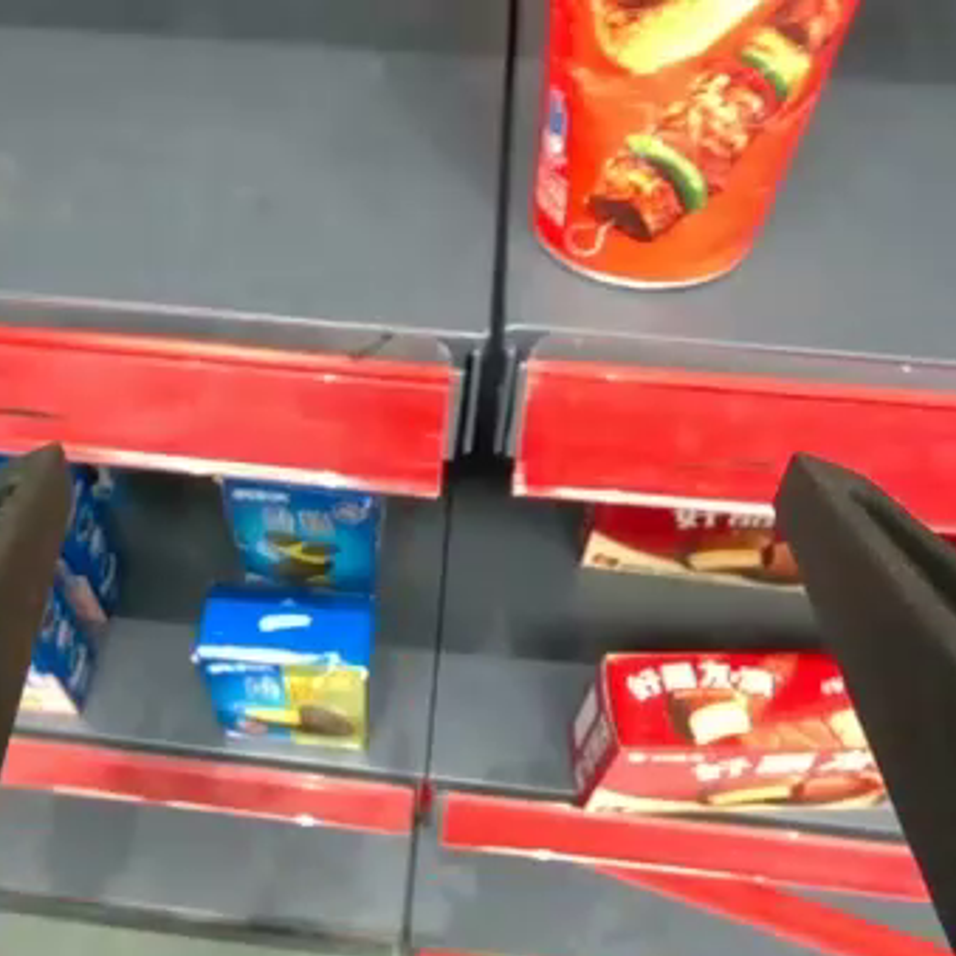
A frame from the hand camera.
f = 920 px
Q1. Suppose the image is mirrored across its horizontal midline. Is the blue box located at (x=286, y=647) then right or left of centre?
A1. left

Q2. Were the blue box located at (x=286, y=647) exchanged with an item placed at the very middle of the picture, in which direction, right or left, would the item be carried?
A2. left

